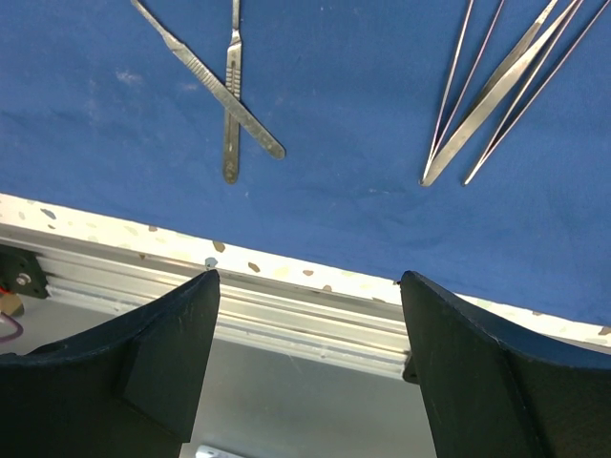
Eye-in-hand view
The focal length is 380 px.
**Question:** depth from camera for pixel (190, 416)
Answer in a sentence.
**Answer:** Along the camera's viewing axis, pixel (190, 416) is 11.4 cm out.

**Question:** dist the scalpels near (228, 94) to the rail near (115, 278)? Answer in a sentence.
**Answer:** The straight-line distance between the scalpels near (228, 94) and the rail near (115, 278) is 26.4 cm.

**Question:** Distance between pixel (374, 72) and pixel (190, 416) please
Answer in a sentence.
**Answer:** Going straight from pixel (374, 72) to pixel (190, 416) covers 19.4 cm.

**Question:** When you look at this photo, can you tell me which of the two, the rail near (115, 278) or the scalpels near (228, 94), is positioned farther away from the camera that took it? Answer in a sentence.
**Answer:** Comparing the scalpels near (228, 94) and the rail near (115, 278), the more distant object is the rail.

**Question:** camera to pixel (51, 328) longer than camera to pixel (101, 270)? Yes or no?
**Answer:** yes

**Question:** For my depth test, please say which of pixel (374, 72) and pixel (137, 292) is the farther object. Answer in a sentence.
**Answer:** Checking pixel (374, 72) against pixel (137, 292), the farther from the camera turns out to be pixel (137, 292).

